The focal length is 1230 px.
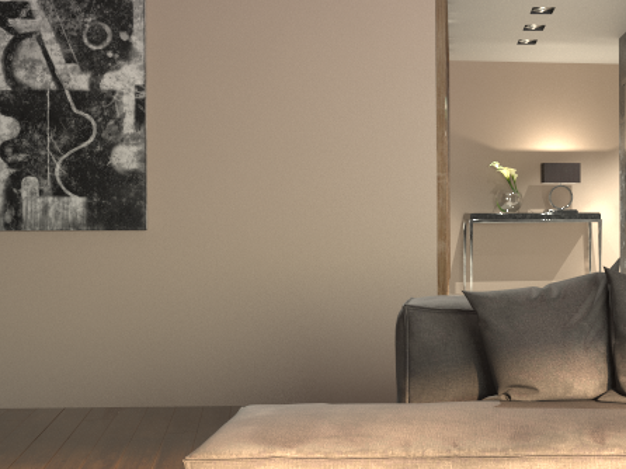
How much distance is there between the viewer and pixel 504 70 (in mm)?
13162

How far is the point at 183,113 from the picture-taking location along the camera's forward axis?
615cm

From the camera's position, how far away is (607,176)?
13235mm

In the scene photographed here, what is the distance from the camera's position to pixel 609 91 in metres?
13.2

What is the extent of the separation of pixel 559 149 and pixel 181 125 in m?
7.79

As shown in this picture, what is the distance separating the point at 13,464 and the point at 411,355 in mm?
1935

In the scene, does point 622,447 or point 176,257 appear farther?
point 176,257

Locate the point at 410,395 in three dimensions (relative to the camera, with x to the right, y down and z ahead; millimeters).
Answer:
(293, 483, 3723)

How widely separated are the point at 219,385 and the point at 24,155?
56.8 inches

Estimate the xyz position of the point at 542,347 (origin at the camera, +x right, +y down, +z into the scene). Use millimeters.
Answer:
(643, 320, 3438)

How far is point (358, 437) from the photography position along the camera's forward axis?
10.2 feet

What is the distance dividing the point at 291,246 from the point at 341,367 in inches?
25.1

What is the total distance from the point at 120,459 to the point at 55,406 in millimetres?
1398

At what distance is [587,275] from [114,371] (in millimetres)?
3233

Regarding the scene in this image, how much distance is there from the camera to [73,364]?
6.25 metres

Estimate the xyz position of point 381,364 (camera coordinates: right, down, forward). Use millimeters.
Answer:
(334, 634, 6067)

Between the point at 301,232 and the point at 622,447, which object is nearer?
the point at 622,447

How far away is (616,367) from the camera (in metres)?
3.38

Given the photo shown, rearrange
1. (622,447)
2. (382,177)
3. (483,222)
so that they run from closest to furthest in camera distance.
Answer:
(622,447)
(382,177)
(483,222)

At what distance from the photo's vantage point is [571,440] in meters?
2.98

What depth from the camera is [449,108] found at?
13148 millimetres

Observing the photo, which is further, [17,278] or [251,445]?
[17,278]

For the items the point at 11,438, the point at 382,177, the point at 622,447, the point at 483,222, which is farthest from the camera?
the point at 483,222
